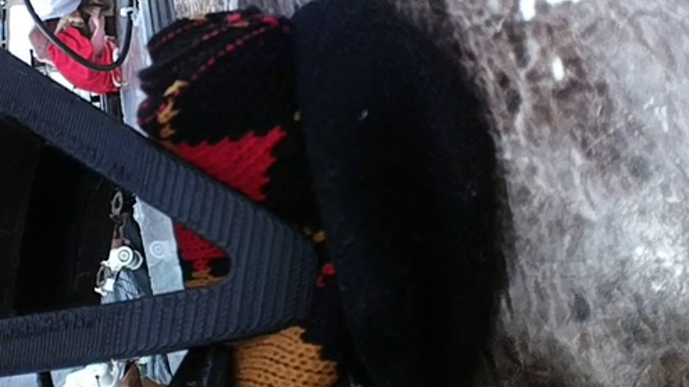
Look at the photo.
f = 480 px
[INFO] the argyle sock fingertip range: 0.043 meters
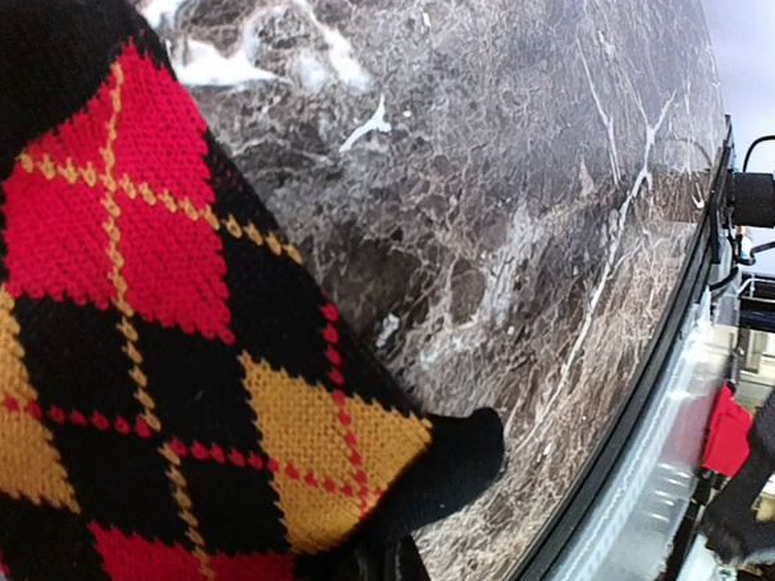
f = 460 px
[INFO] the black red-and-orange argyle sock fingertip range: 0.052 meters
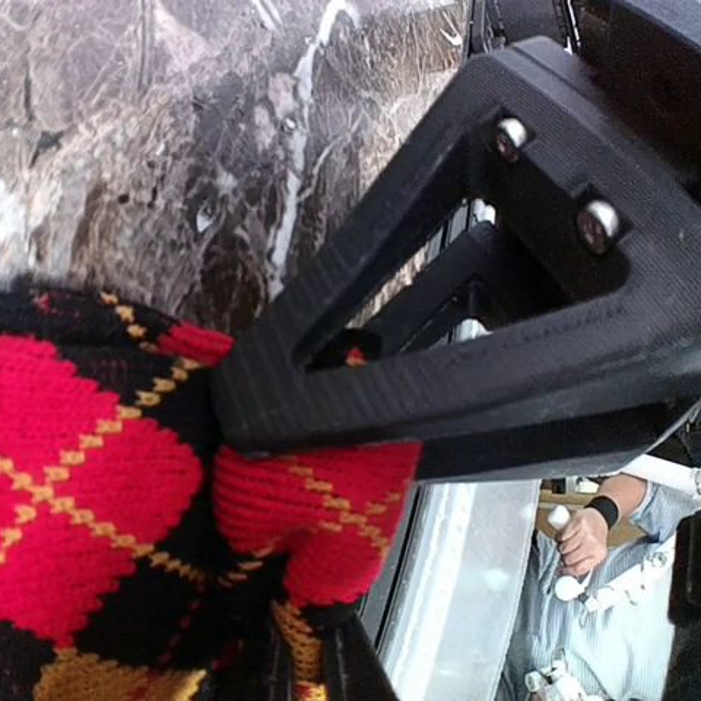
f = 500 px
[INFO] the black red-and-orange argyle sock fingertip range: 0.055 meters
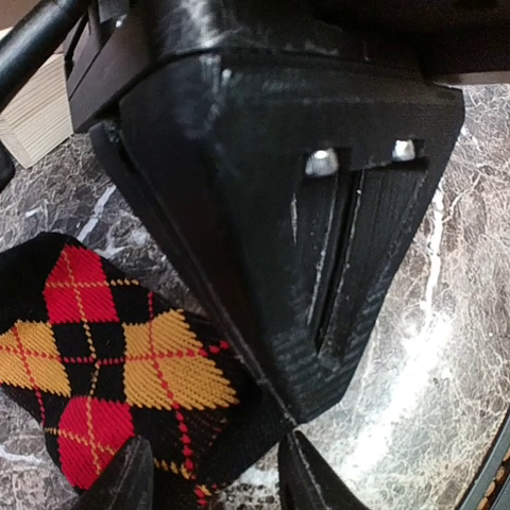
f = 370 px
[INFO] the argyle sock fingertip range: 0.052 meters
